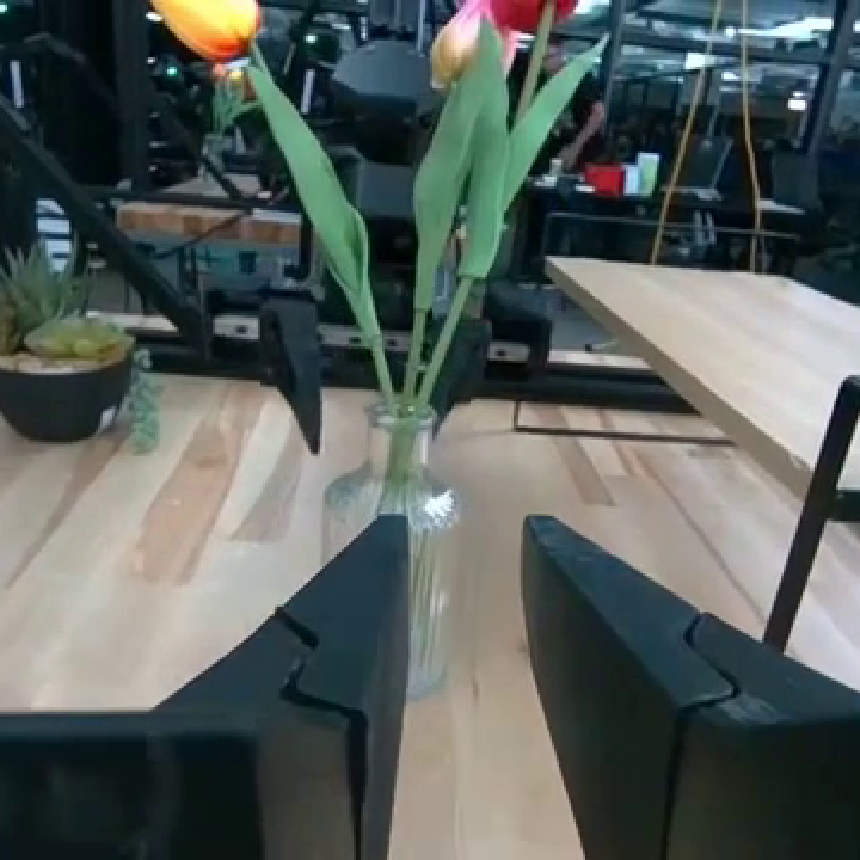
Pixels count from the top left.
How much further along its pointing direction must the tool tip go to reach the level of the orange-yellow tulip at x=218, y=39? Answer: Around 24.0 cm.
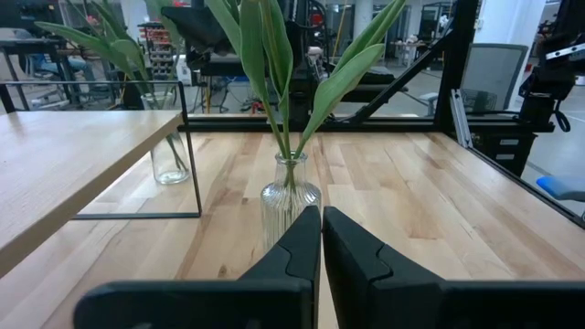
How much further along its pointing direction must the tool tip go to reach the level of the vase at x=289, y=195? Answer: Around 14.0 cm.
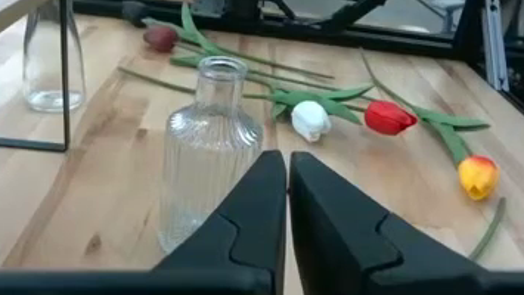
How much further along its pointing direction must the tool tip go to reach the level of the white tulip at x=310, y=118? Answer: Around 31.6 cm.
